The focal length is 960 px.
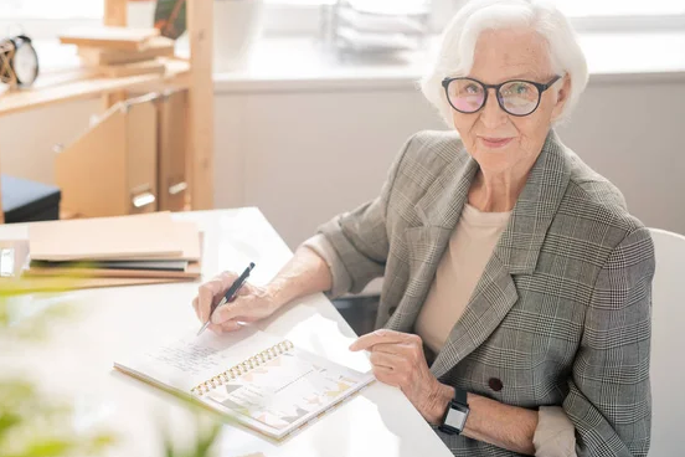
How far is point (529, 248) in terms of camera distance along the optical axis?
4.79 ft

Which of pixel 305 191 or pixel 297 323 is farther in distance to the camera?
pixel 305 191

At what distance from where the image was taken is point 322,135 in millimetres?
2746

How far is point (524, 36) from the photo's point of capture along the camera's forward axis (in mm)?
1466

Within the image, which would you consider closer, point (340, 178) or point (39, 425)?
point (39, 425)

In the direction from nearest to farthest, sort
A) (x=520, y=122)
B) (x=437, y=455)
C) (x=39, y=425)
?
(x=39, y=425), (x=437, y=455), (x=520, y=122)

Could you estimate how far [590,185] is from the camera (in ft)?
4.86

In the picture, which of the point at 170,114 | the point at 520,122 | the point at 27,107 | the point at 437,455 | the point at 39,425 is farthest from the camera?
the point at 170,114

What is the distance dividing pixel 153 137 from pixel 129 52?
0.23 m

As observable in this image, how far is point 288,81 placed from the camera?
2.64 meters

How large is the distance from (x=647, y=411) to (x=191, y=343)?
67 cm

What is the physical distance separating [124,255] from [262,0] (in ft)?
4.04

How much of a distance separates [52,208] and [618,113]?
1.68m

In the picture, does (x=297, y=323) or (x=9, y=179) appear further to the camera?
(x=9, y=179)

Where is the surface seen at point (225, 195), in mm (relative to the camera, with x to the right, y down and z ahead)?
(-335, -94, 2736)

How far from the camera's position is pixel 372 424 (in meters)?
1.21

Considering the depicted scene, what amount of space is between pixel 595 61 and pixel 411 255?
1.51 m

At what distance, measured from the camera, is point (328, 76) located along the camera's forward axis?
267 centimetres

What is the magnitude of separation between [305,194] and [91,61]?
78 centimetres

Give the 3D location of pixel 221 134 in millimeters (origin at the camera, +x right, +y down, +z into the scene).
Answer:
(-337, -261, 2665)

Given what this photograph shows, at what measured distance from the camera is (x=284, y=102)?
2686 mm

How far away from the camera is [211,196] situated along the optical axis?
2459 mm

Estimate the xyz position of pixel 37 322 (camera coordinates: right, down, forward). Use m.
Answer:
(-0.10, 0.03, 0.32)
